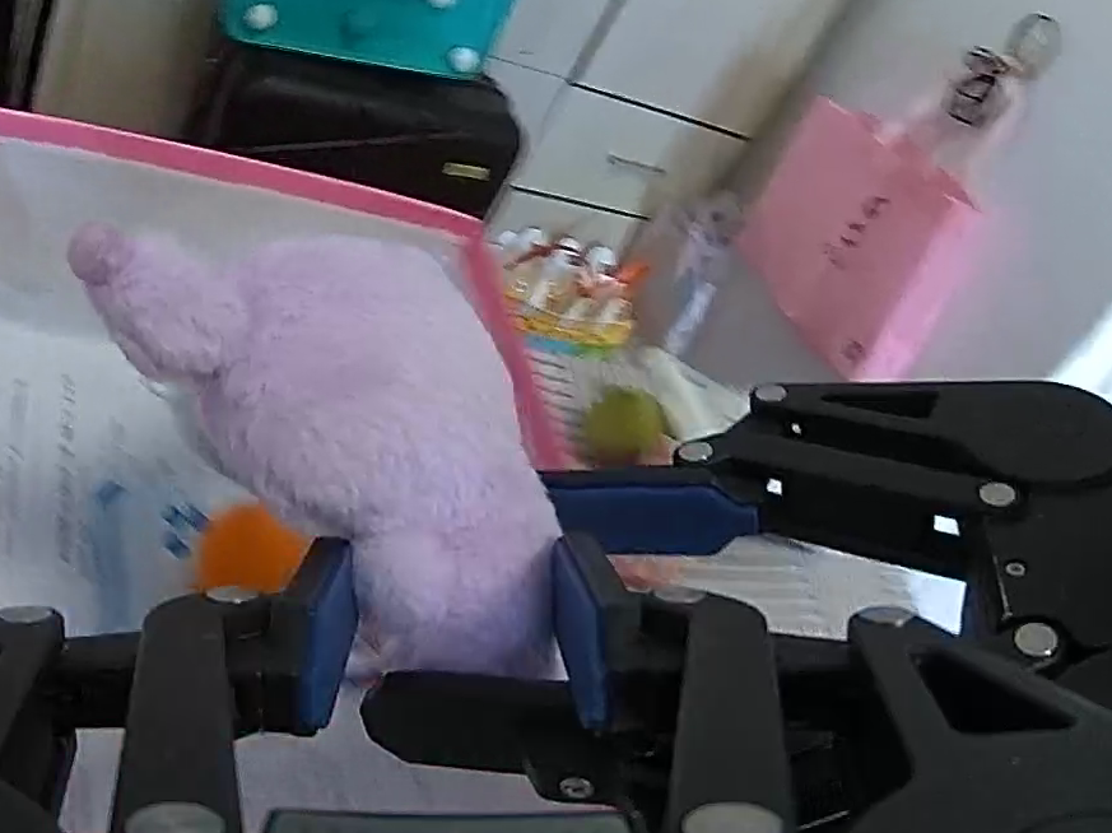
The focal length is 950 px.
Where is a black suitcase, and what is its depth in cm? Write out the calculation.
Location: (417, 135)
Edges: (205, 75), (517, 156)
Apparent span = sqrt((517 - 205)^2 + (156 - 75)^2) = 322 px
True span ≈ 35.1 cm
Depth = focal length * true span / apparent span = 950 * 35.1 / 322 = 103.6 cm
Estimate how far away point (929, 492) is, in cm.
15.7
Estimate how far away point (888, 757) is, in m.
0.07
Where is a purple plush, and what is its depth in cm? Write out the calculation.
Location: (353, 394)
Edges: (260, 496), (476, 316)
Apparent span = sqrt((476 - 260)^2 + (496 - 316)^2) = 281 px
True span ≈ 4.9 cm
Depth = focal length * true span / apparent span = 950 * 4.9 / 281 = 16.6 cm
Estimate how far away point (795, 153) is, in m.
1.20
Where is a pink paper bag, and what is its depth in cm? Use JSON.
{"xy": [856, 233], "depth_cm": 110.2}
